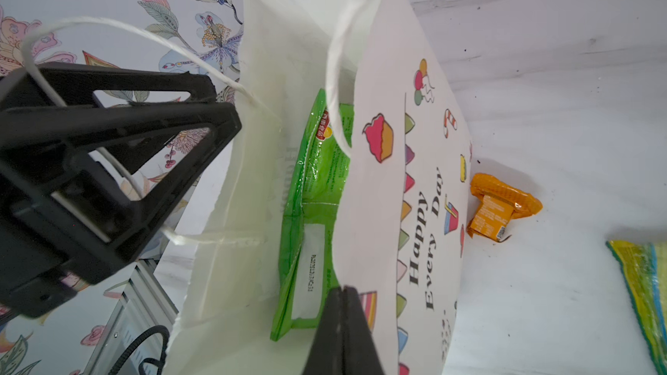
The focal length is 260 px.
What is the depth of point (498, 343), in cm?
27.9
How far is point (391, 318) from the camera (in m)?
0.12
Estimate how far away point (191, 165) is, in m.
0.12
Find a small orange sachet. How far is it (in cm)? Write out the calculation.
Pixel: (507, 203)
Edges: (497, 241), (508, 185)
Span in pixels = √((508 − 497)² + (241 − 185)²) = 57 px
Physical span ≈ 6.0 cm
Distance from the camera = focal length × physical span ÷ span in pixels = 260 × 6.0 ÷ 57 = 27.4 cm
